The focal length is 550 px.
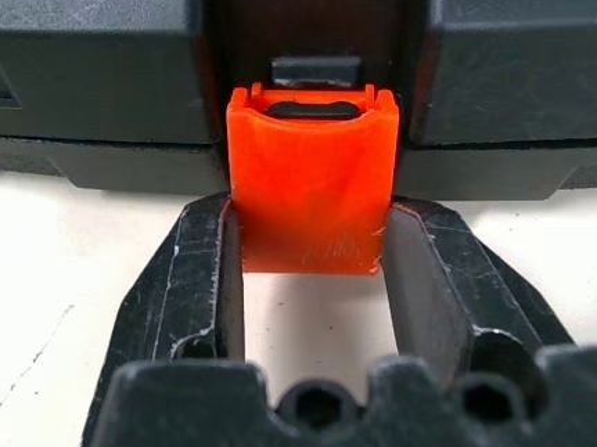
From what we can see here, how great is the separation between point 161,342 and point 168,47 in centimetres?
4.5

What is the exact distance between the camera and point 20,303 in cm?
11.7

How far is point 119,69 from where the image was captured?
0.085 metres

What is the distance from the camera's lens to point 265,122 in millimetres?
91

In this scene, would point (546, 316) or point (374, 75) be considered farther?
point (374, 75)

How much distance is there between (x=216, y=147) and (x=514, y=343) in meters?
0.059

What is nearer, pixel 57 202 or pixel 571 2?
pixel 571 2

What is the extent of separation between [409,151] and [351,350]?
0.129ft

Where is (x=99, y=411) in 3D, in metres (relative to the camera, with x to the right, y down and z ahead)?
(-0.022, 0.021, 0.061)

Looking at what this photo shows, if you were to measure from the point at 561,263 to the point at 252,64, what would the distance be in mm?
78

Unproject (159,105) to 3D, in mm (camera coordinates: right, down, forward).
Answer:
(-24, -20, 91)

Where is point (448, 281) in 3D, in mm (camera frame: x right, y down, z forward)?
(20, 8, 75)

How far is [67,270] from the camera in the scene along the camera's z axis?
12.0cm

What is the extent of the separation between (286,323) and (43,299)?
54 millimetres

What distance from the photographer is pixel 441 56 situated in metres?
0.081

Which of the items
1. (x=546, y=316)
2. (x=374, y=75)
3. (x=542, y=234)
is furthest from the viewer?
(x=542, y=234)

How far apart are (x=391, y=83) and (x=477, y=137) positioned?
17 mm

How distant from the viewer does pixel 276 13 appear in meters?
0.085

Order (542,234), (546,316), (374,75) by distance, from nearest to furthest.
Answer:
(546,316), (374,75), (542,234)

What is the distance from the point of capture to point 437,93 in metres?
0.085

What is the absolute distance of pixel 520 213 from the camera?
0.407ft

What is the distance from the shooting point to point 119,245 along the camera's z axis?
12.1 cm

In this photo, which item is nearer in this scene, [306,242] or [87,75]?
[87,75]
